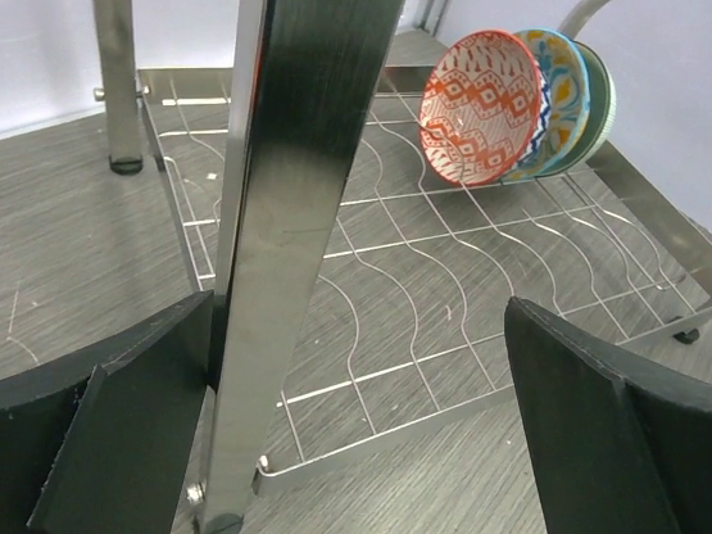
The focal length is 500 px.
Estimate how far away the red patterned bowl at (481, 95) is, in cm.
36.9
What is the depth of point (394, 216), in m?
0.42
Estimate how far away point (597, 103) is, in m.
0.38
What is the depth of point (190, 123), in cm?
42.9
